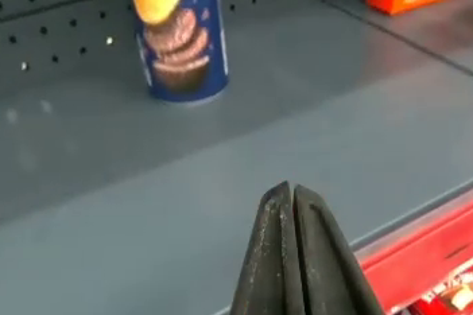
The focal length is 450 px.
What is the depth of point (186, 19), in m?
0.293
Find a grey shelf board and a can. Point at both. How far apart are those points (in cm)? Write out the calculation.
Grey shelf board: pixel (37, 216), depth ≈ 27.0 cm
Can: pixel (178, 11), depth ≈ 28.7 cm
Gap across the image ≈ 15.5 cm
Depth gap = 28.7 − 27.0 = 1.7 cm
Straight-line distance = √(gap across the image² + depth gap²) = √(15.5² + 1.7²) = 15.6 cm
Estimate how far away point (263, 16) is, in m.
0.450
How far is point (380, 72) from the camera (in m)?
0.365
